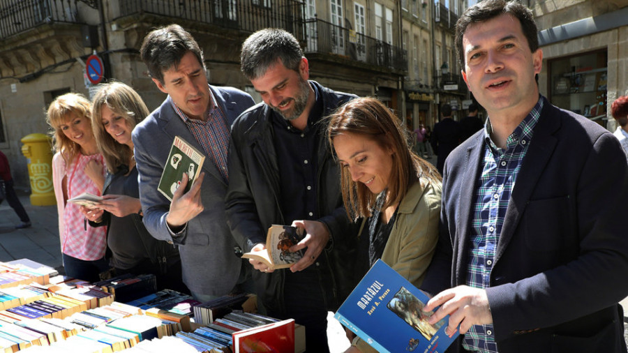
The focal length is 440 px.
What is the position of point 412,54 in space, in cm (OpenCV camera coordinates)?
(537, -671, 2384)

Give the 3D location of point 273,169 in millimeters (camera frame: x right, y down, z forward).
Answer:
(-202, -33, 2158)

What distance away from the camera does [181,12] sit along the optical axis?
10664 millimetres

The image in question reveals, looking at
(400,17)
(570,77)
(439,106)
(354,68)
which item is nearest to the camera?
(570,77)

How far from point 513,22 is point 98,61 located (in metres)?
8.71

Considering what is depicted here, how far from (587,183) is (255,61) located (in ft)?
4.63

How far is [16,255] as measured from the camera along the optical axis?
625 cm

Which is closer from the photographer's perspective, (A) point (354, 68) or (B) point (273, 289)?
(B) point (273, 289)

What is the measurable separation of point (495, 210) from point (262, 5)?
1305 cm

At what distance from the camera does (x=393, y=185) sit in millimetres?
1768

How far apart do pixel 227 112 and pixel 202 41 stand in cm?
944

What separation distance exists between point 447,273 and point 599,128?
68 cm

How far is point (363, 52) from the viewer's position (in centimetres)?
1847

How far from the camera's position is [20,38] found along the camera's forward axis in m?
11.3

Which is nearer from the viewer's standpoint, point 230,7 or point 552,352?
point 552,352

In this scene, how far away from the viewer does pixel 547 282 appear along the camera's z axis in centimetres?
115

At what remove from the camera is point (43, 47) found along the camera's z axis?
1123 centimetres

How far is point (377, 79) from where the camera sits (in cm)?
1962

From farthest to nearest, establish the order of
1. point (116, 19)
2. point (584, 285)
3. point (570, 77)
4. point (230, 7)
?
point (230, 7), point (116, 19), point (570, 77), point (584, 285)

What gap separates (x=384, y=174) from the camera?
5.90ft

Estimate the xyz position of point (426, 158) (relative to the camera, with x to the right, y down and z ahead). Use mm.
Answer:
(5418, -855, 20922)

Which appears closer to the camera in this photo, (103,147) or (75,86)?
(103,147)

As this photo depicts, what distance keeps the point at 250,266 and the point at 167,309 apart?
0.50 m
